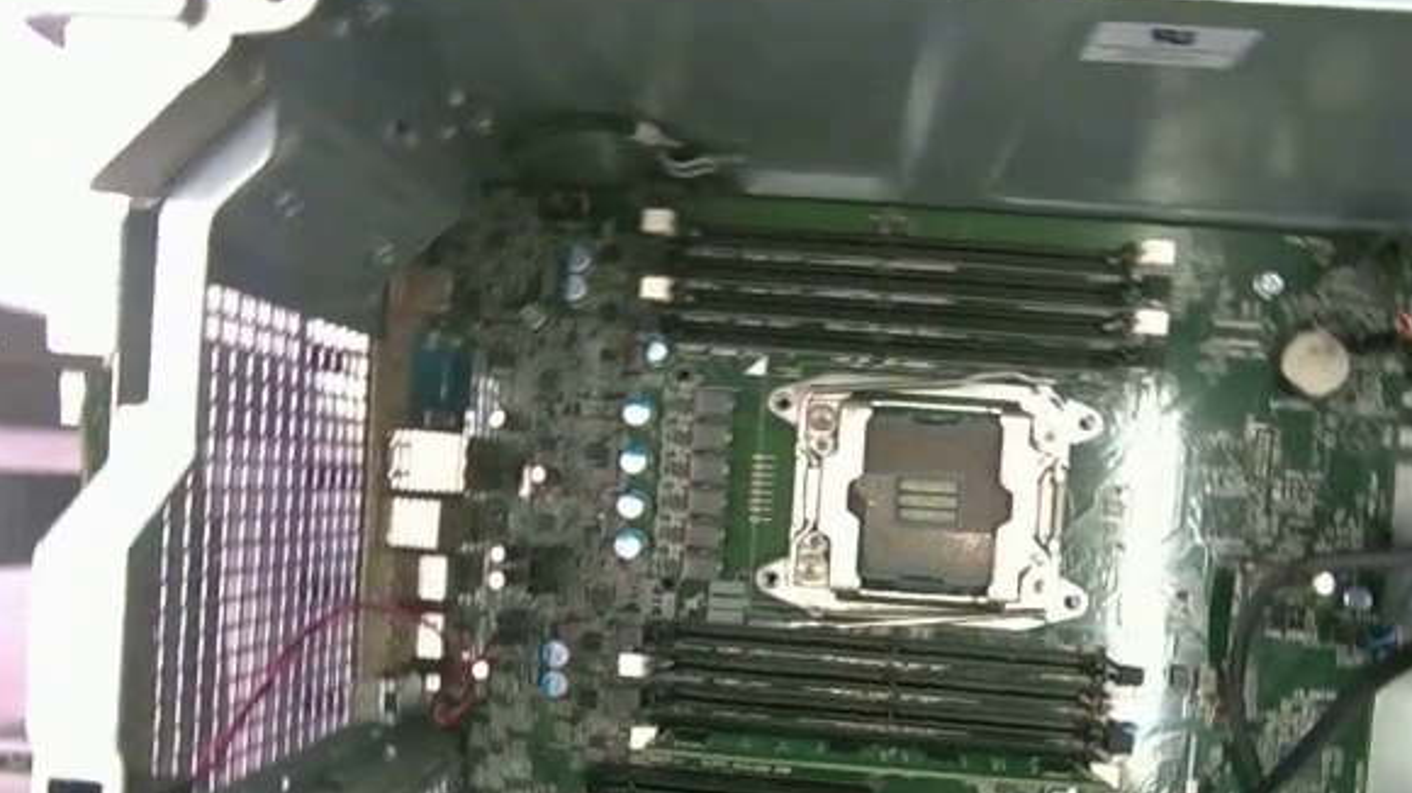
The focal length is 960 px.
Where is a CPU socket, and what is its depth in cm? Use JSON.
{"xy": [931, 490], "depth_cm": 29.9}
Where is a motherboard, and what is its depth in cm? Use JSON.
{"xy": [860, 521], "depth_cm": 29.9}
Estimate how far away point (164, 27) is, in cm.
15.9
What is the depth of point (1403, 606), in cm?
29.2
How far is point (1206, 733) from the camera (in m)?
0.299
